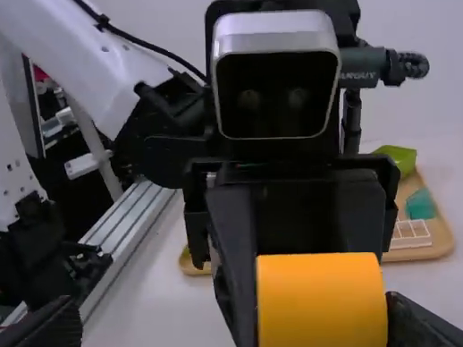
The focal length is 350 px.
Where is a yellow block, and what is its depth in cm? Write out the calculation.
Pixel: (321, 301)
Endpoints: (258, 324), (386, 324)
Span in pixels = 386 - 258 = 128 px
Actual span ~ 3.0 cm
Distance from the camera = focal length * actual span / span in pixels = 350 * 3.0 / 128 = 8.2 cm
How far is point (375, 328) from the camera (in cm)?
8.1
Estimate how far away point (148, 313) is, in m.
0.479
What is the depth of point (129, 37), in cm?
27.3
